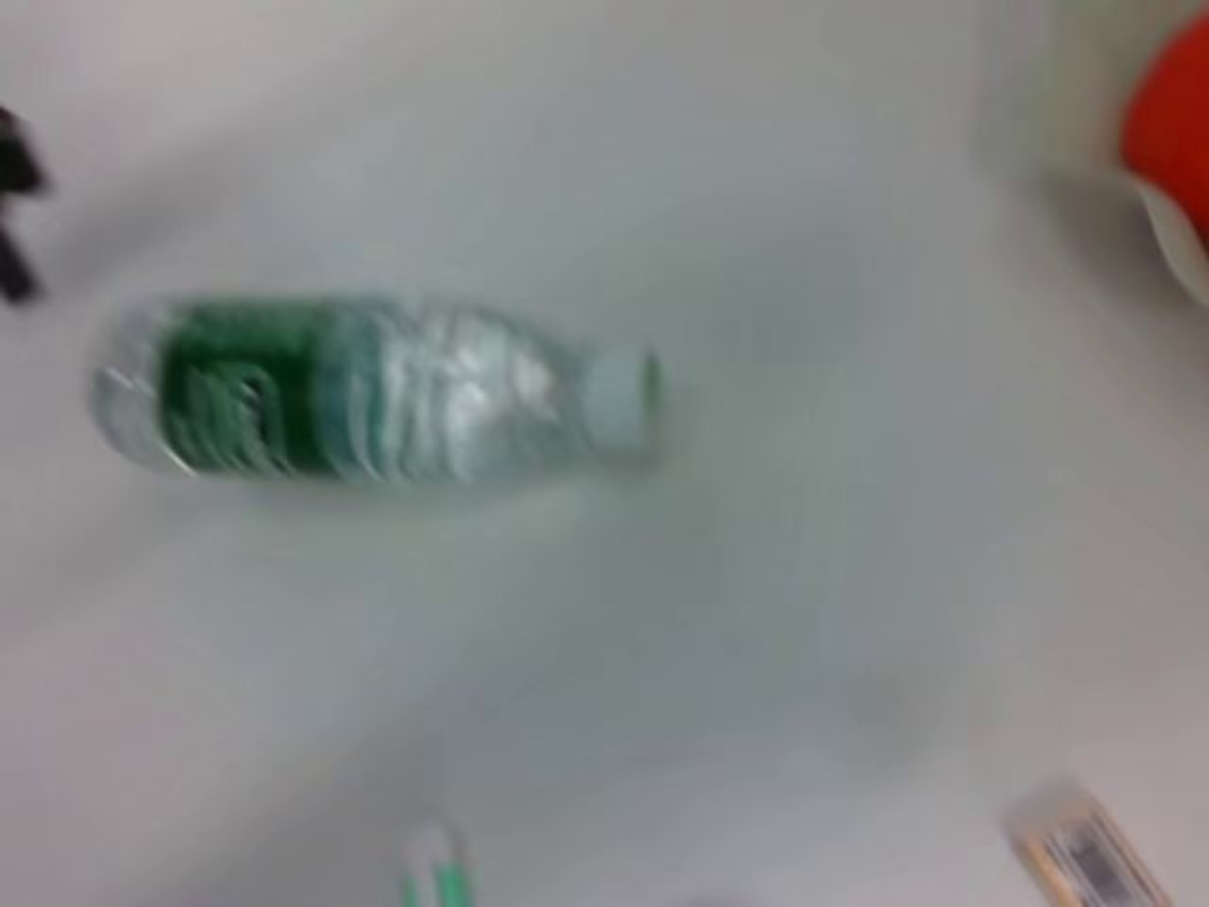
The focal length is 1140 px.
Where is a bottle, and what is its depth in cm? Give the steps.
Position in the image: (376, 392)
Opposite edges: (370, 487), (383, 294)
Size in pixels = √((383 - 370)² + (487 - 294)²) = 193 px
Physical size ≈ 6.1 cm
Depth = focal length · physical size / size in pixels = 1140 · 6.1 / 193 = 36.0 cm
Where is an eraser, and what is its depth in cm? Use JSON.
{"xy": [1087, 860], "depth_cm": 28.6}
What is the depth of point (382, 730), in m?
0.346
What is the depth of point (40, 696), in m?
0.379
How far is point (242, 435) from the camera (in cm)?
35.3
